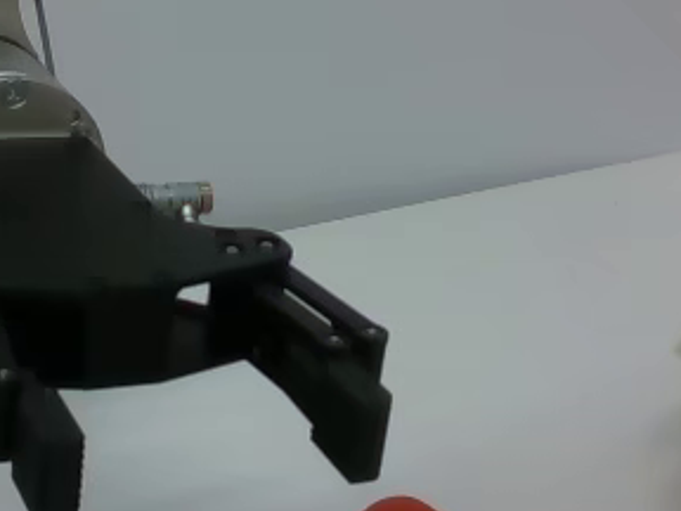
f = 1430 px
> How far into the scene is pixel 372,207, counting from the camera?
90.1 cm, roughly.
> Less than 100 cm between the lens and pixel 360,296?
yes
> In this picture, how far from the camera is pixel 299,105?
About 86.8 cm from the camera.
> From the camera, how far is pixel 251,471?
About 56.7 cm from the camera.
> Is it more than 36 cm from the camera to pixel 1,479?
yes
